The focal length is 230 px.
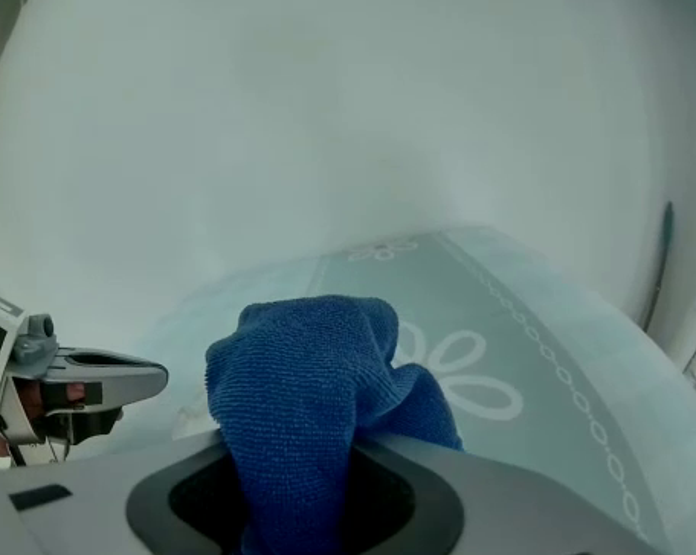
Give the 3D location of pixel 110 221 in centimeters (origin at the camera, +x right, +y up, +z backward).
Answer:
(-82.5, 23.6, -55.4)

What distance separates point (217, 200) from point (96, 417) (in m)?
0.57

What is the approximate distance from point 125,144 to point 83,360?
734 mm

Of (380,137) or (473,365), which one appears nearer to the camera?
(473,365)

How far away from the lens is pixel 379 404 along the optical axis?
3.45 inches

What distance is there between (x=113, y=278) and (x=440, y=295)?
1125 millimetres

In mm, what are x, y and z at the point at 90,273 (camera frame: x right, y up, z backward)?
(-1124, 59, -639)

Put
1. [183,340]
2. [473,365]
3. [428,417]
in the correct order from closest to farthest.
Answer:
[428,417], [473,365], [183,340]

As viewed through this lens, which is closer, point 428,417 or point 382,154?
point 428,417

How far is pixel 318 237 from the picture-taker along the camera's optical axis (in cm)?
57.6

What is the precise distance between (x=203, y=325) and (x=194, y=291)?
0.25 meters

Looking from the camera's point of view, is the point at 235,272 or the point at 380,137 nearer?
the point at 380,137

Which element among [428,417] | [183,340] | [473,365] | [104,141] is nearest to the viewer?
[428,417]

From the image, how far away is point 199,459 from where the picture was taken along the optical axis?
0.164 feet

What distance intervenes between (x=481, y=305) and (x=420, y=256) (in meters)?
0.18

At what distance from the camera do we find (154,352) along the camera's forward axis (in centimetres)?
33.2

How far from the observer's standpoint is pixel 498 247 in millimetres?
415

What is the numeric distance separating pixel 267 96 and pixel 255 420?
0.61 m

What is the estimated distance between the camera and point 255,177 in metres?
0.52

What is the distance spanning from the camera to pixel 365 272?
44.5 centimetres

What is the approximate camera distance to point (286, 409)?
0.214 ft

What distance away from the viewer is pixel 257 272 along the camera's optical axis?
59.1 centimetres

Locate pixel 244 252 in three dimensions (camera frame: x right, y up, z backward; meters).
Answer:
(-0.283, 0.076, -0.600)
